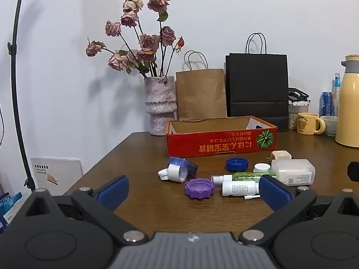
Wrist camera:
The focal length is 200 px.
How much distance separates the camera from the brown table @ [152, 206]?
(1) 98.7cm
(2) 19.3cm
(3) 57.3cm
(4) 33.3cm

(4)

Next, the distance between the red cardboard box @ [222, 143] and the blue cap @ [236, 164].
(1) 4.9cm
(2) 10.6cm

(2)

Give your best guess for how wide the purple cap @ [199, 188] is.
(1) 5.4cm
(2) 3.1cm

(1)

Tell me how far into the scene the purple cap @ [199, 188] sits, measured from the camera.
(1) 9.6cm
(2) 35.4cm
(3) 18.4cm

(2)

